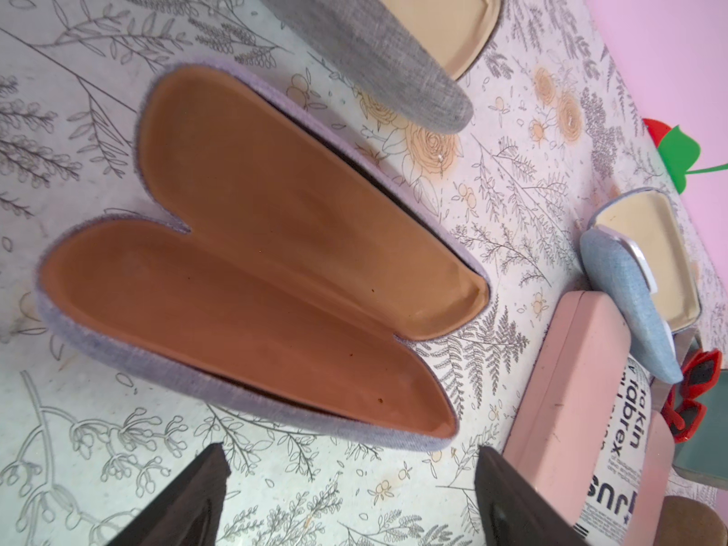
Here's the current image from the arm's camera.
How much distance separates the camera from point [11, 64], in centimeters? 10.5 cm.
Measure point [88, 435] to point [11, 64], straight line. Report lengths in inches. 4.9 in.
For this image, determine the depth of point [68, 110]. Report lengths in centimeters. 11.1 cm.
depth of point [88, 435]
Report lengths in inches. 4.4 in.
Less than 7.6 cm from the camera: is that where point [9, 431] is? No.
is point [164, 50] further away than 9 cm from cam Yes.
